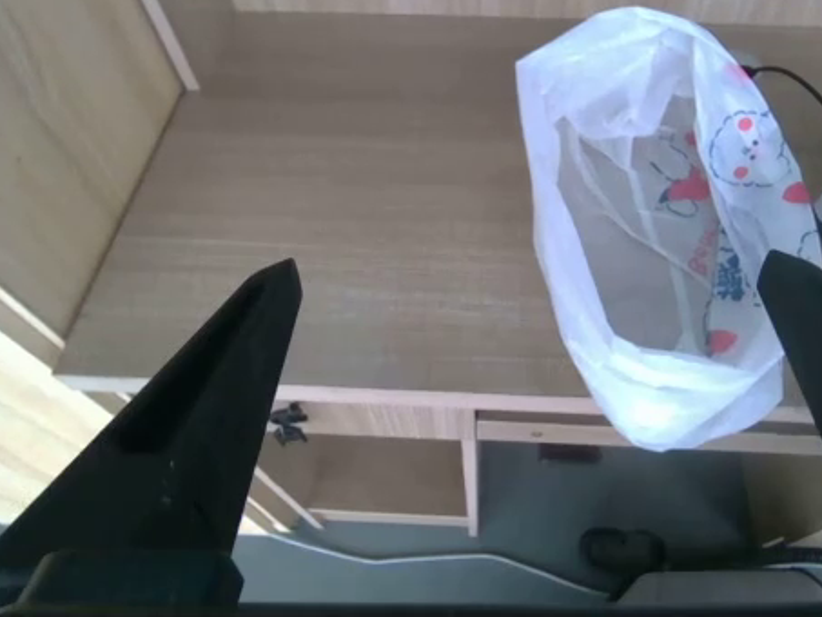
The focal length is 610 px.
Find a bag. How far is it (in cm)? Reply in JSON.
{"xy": [672, 196], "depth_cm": 54.5}
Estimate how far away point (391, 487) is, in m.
1.001
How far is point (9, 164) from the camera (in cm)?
41.7
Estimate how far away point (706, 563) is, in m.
1.045
